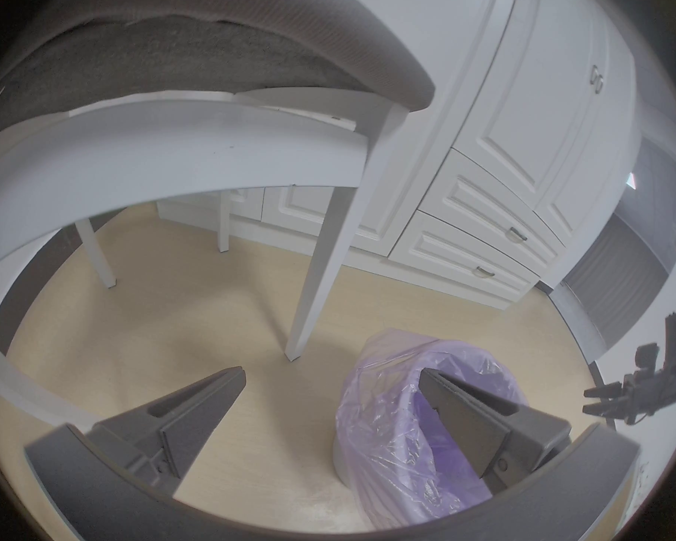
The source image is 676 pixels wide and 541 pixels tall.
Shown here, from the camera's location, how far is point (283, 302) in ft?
1.506

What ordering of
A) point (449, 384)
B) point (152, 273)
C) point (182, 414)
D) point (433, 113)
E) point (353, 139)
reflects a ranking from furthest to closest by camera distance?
point (152, 273)
point (433, 113)
point (353, 139)
point (449, 384)
point (182, 414)

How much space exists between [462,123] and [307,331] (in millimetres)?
557

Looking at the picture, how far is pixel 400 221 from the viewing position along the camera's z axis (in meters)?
0.525

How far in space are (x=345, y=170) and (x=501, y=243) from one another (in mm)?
703

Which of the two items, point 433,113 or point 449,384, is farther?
point 433,113

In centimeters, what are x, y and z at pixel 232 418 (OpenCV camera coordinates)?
(-17.5, 24.8, 24.4)

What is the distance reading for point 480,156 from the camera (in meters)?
0.382

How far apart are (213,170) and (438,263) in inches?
26.74

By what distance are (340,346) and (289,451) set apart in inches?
9.44

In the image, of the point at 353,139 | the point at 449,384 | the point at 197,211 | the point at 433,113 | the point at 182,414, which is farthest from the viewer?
the point at 197,211

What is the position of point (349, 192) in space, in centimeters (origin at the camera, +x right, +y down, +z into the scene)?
(1.0, -6.4, 15.2)

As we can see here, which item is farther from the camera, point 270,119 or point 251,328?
point 251,328

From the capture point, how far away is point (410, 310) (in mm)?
594

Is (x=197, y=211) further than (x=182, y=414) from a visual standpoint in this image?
Yes

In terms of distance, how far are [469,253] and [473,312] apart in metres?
0.301

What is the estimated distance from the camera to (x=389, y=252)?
599 millimetres

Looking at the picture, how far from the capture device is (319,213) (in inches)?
20.33

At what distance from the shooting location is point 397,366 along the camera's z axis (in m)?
0.172

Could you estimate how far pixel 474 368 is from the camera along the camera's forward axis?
207 millimetres

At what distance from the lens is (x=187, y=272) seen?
1.366 feet

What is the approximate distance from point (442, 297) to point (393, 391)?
673mm

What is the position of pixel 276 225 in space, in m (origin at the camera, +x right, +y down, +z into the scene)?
(-0.180, -0.133, 0.549)
